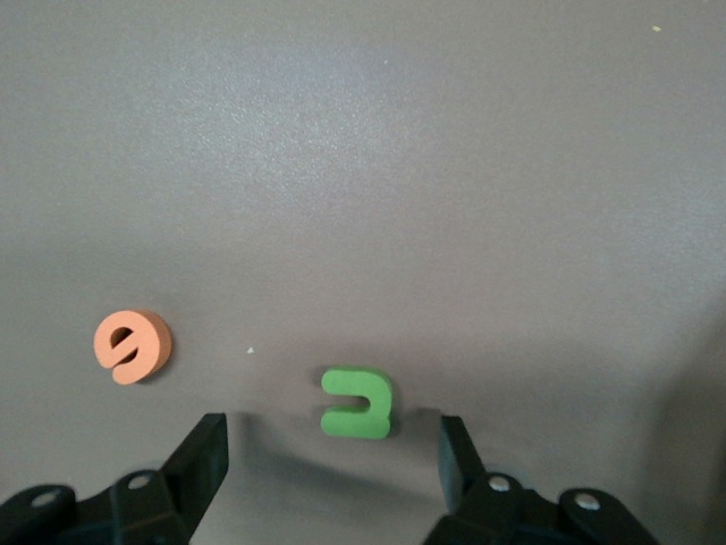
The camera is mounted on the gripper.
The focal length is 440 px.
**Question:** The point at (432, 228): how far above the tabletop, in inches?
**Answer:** 0.0 inches

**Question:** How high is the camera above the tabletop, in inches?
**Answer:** 6.1 inches

